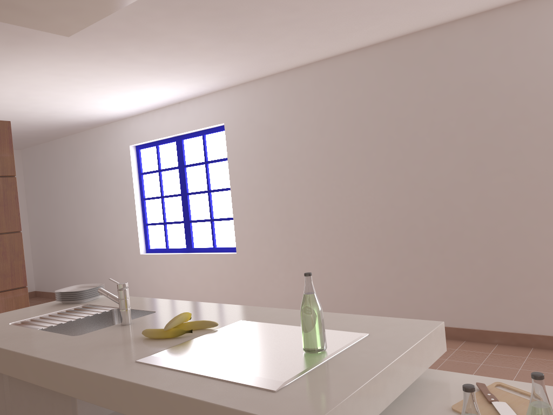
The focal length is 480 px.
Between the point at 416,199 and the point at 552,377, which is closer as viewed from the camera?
the point at 552,377

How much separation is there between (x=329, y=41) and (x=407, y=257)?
1.90 m

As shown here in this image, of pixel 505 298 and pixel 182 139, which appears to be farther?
pixel 182 139

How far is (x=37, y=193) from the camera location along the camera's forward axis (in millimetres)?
7855

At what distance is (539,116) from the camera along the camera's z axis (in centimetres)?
339

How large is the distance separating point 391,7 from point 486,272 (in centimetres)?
208

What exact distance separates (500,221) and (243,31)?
7.78 ft

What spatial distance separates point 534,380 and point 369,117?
3467 millimetres

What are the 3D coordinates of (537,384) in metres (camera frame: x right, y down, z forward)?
(0.50, 0.34, 0.91)

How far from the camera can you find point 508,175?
3.54 m

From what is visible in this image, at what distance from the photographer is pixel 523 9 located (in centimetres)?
340

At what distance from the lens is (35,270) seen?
8.08m

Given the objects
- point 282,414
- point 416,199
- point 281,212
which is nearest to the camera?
point 282,414

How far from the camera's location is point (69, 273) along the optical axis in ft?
24.3

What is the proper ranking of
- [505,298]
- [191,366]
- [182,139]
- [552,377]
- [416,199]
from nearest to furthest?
[191,366], [552,377], [505,298], [416,199], [182,139]

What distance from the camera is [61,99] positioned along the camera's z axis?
196 inches

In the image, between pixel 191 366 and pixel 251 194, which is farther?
pixel 251 194

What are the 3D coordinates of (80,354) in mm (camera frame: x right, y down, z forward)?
(-661, 496, 1613)

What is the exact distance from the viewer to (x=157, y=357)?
1.49 meters

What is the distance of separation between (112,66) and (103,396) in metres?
3.27

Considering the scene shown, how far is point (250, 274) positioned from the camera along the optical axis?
5.15 meters

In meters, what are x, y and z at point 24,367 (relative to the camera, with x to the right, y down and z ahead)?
(-0.89, 0.56, 1.69)

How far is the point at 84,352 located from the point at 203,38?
2597 mm
